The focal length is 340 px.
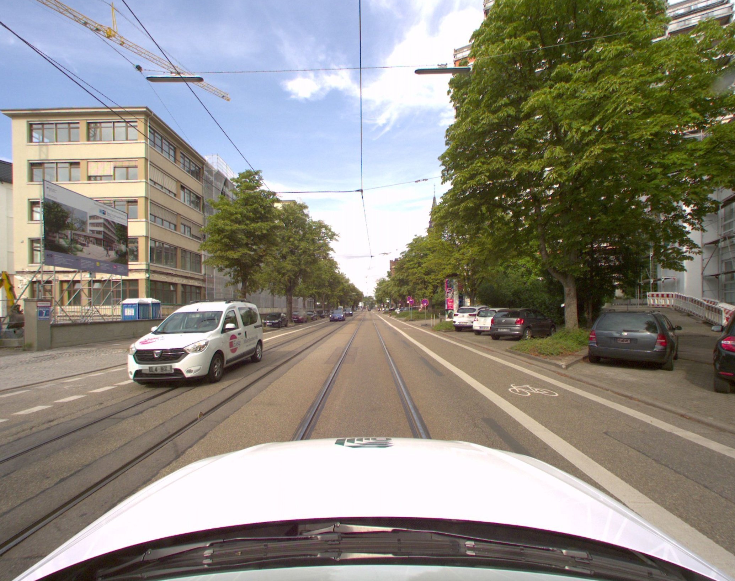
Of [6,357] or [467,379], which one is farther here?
[6,357]

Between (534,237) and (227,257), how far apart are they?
1799 centimetres

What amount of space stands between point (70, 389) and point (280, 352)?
6180 mm

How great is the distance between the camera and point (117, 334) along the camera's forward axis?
17.2 meters

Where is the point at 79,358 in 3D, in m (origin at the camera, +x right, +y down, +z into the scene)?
(-10.12, 2.35, 11.72)

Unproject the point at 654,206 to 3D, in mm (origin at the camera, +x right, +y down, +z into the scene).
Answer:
(10821, -3104, 13476)

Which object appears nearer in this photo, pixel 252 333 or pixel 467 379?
pixel 467 379

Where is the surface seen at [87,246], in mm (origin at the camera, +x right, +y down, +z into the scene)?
(-13382, -2049, 16207)

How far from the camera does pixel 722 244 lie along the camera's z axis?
2251 cm

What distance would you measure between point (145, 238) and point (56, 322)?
72.4 feet

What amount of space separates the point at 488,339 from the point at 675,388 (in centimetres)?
961

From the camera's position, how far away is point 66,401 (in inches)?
228

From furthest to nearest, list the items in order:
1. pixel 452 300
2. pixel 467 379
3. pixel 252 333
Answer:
1. pixel 452 300
2. pixel 252 333
3. pixel 467 379

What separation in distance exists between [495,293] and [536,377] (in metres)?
26.0

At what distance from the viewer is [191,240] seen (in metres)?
42.4

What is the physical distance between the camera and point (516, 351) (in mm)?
11146

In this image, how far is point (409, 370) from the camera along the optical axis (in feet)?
27.4

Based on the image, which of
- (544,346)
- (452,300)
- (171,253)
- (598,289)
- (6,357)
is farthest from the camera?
(171,253)

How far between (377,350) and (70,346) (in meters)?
13.3

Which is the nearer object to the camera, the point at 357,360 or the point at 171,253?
the point at 357,360

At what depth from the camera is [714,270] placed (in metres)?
22.6

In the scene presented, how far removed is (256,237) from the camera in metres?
24.2

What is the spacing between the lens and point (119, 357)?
40.1ft
